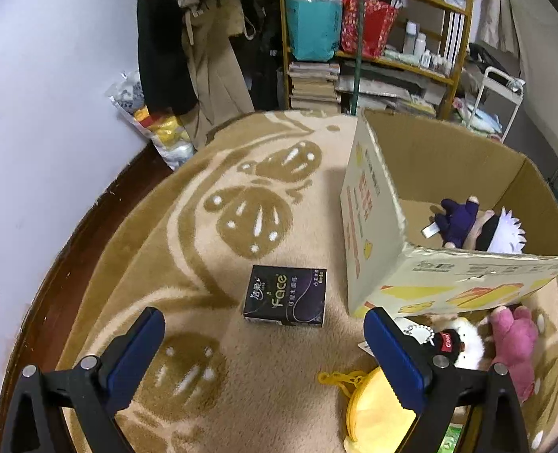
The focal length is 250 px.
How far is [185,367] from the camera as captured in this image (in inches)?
7.14

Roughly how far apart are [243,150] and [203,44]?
2.089ft

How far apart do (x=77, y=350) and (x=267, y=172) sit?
381mm

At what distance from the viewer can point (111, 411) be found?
0.044m

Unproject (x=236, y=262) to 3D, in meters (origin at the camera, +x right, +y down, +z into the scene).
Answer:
(-0.043, 0.036, 0.245)

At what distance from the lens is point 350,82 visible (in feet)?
2.735

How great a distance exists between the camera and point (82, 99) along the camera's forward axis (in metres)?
0.583

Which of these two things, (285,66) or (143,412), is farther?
(285,66)

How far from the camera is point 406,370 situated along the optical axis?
64mm

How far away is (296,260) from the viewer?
236mm

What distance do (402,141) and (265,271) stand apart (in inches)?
7.01

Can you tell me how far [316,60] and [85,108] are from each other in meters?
0.866

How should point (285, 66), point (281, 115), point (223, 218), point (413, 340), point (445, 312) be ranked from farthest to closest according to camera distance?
point (285, 66) > point (281, 115) > point (223, 218) > point (445, 312) > point (413, 340)

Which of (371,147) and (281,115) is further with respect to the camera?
(281,115)

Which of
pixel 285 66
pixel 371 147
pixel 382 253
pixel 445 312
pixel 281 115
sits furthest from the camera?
pixel 285 66

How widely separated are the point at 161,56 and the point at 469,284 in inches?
35.97

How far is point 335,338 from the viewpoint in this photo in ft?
0.611

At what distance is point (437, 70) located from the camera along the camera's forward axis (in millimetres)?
693

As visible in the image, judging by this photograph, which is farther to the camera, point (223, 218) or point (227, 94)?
point (227, 94)

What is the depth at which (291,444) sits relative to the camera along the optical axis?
0.440ft

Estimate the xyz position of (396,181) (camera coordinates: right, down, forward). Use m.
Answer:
(0.129, -0.051, 0.247)

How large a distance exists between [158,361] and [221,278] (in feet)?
0.342

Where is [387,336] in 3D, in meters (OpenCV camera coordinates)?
(0.043, 0.042, 0.082)
